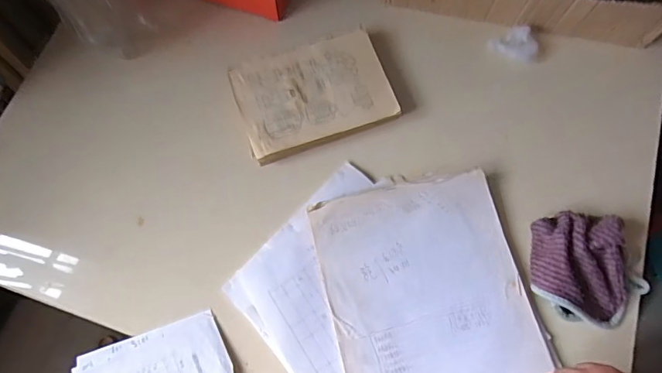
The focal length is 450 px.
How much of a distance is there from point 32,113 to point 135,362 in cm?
34.6

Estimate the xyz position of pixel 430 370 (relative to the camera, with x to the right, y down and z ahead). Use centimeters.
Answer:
(10.3, 19.0, 46.9)

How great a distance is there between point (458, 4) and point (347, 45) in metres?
0.155

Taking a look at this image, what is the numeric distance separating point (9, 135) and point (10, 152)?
24 mm

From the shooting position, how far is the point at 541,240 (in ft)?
1.637

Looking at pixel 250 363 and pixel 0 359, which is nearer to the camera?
pixel 250 363

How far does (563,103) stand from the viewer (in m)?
0.561

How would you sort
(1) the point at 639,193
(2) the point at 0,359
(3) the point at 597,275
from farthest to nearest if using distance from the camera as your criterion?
1. (2) the point at 0,359
2. (1) the point at 639,193
3. (3) the point at 597,275

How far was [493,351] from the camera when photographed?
0.474 metres

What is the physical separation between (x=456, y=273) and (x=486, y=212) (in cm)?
7.8

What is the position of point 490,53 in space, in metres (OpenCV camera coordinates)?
(0.202, -0.168, 0.575)

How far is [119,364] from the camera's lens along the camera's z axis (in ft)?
1.553

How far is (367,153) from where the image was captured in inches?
21.79

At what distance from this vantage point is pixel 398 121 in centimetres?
56.2

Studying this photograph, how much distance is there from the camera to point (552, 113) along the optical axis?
556mm

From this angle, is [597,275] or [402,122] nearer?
[597,275]

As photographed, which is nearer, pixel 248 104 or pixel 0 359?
pixel 248 104

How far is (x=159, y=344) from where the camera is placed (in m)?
0.482

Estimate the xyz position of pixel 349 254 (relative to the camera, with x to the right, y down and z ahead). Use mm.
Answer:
(20, 75, 502)

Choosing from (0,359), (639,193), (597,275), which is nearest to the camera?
(597,275)

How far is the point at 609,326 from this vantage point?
0.480 metres

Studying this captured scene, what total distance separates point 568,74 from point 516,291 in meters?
0.286

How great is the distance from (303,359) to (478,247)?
0.226 m
